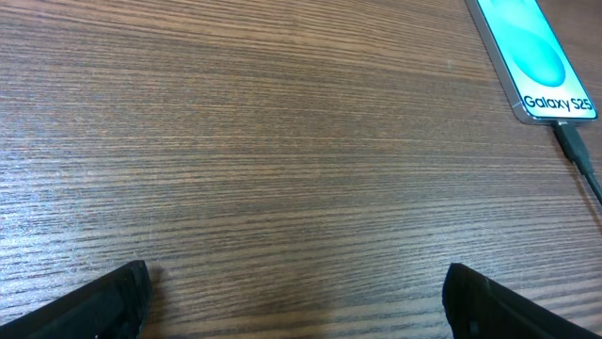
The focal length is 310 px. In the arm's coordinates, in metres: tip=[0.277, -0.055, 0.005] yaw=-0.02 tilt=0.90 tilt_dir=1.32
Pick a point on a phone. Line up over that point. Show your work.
Phone: pixel (548, 98)
Going straight down, the gripper lands at: (282, 282)
Gap right in the image ≈ 0.173 m
Gap up in the image ≈ 0.117 m
Image right, in the arm's axes = (cos(yaw), sin(yaw)) = (cos(-0.02), sin(-0.02)) = (1.000, -0.020)
Image up, in the arm's axes = (-sin(yaw), cos(yaw)) = (0.020, 1.000)
Move = gap right × image right + gap up × image up = 0.173 × (1.000, -0.020) + 0.117 × (0.020, 1.000) = (0.175, 0.114) m
Goal = tip + move = (0.277, -0.055) + (0.175, 0.114) = (0.452, 0.059) m
Length of the move = √(0.175² + 0.114²) = 0.209 m
Lined up before the move (within 0.02 m)? 0.209 ≥ 0.02, so no
